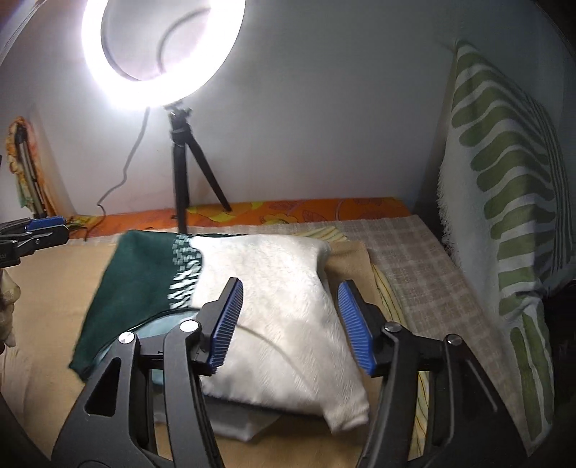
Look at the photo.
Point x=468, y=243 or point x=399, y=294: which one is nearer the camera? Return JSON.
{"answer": "point x=399, y=294"}
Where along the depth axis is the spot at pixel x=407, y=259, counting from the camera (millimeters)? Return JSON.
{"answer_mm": 303}
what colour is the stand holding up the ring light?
the stand is black.
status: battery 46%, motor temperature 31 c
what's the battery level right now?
it's at 46%
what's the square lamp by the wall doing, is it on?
it's on, but it's round, not square.
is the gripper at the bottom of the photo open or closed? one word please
open
